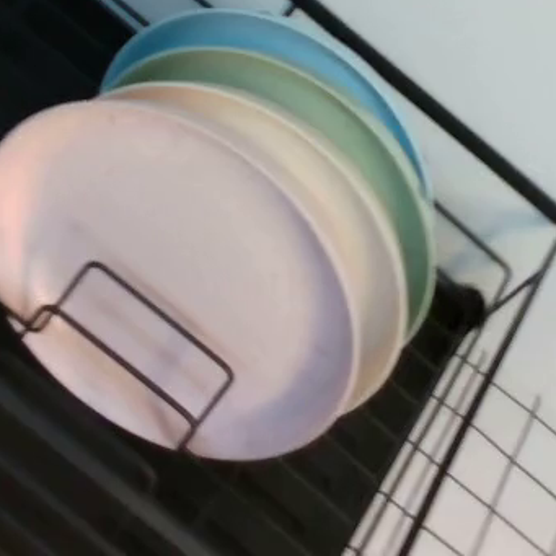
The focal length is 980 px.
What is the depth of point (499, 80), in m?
0.533
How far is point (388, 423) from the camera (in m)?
0.585
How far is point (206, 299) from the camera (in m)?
0.428
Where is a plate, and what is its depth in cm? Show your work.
Pixel: (131, 188)
Edge pixels: (16, 129), (319, 432)
Size in pixels = sqrt((319 - 16)^2 + (432 - 129)^2) = 429 px
True size: about 18.8 cm
Distance = focal length * true size / size in pixels = 980 * 18.8 / 429 = 42.9 cm
